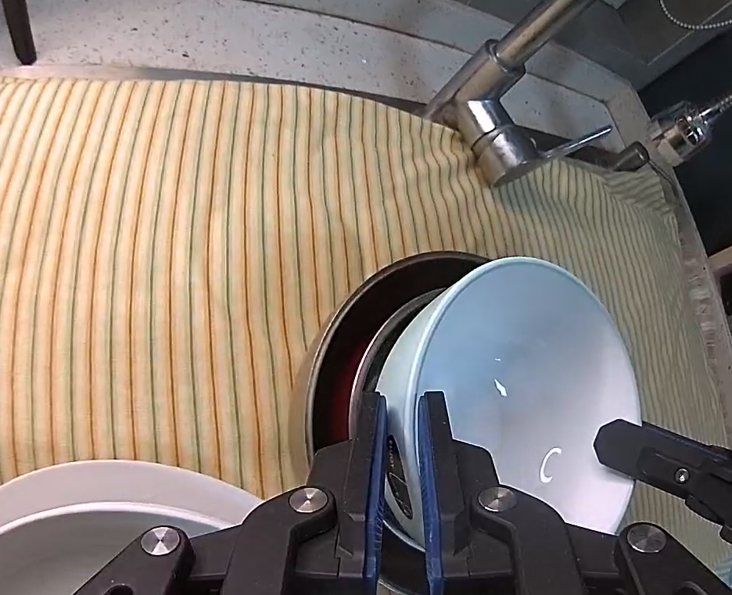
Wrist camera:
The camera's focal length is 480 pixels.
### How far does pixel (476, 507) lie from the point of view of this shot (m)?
0.077m from the camera.

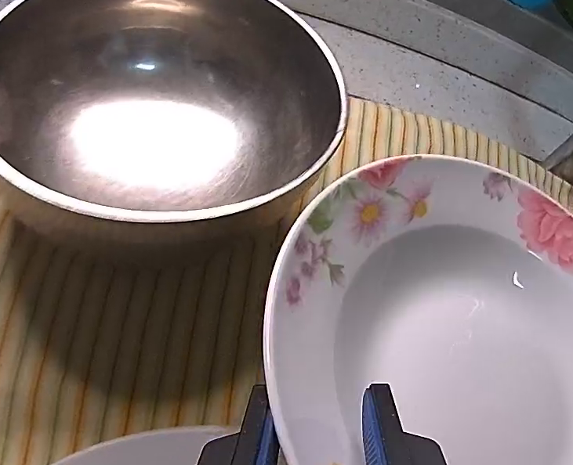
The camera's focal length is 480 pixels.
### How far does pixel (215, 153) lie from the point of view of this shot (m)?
0.205m from the camera.

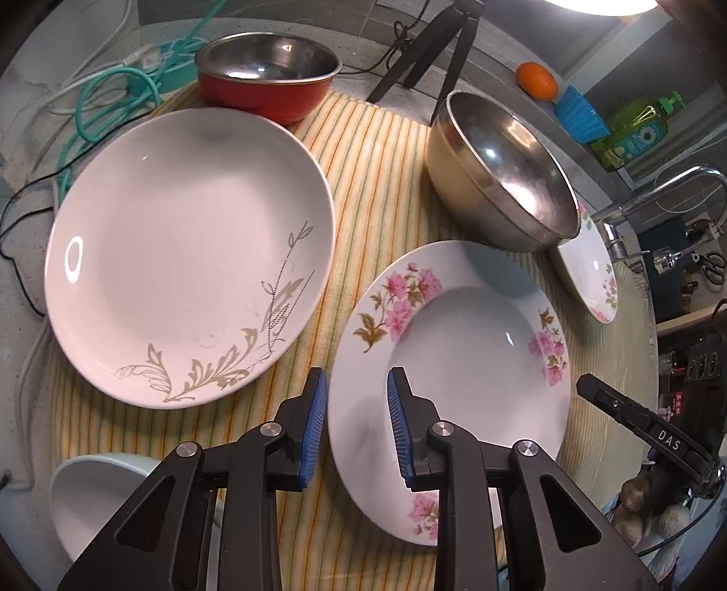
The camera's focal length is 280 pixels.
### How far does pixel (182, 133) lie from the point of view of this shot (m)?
0.135m from the camera.

